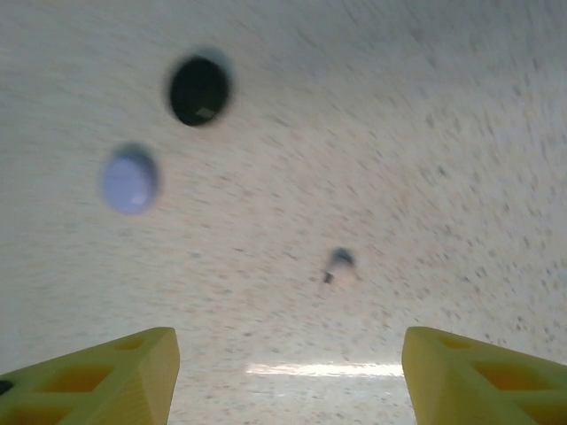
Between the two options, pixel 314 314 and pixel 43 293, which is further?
pixel 43 293

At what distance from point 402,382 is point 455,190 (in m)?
0.131

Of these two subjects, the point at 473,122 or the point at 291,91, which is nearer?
the point at 473,122

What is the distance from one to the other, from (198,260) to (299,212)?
0.306 feet

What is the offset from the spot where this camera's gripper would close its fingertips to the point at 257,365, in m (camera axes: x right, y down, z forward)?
(-0.023, 0.081, 0.174)

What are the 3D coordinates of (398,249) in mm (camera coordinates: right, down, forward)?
(74, 22, 225)

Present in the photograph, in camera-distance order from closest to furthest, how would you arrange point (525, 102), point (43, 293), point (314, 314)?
point (525, 102) → point (314, 314) → point (43, 293)

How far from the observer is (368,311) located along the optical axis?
235 millimetres

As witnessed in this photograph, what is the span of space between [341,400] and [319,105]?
0.208 meters

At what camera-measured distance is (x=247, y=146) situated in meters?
0.254

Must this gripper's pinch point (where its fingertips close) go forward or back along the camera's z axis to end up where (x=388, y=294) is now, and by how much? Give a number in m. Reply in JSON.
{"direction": "forward", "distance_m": 0.137}

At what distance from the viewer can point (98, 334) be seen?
12.58 inches

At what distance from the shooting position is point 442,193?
214 millimetres

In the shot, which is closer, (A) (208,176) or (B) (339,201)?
(B) (339,201)

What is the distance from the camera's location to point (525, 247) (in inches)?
7.93

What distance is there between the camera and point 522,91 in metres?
0.195

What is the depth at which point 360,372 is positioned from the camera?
0.790ft

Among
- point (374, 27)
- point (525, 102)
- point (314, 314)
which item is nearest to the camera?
point (525, 102)

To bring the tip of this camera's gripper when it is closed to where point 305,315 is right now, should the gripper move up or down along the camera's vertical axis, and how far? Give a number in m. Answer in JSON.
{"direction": "down", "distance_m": 0.037}

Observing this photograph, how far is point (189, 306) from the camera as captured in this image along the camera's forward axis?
0.283m

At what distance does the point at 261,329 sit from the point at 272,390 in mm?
49

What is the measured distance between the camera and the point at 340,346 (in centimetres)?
24.4

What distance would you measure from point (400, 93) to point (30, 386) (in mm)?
223

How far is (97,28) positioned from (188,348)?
0.279 m

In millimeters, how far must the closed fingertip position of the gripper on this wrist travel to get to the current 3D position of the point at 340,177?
157

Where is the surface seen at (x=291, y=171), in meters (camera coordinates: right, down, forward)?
(0.005, -0.031, 0.245)

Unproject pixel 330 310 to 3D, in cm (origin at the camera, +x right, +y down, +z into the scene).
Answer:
(3.2, 6.6, 24.4)
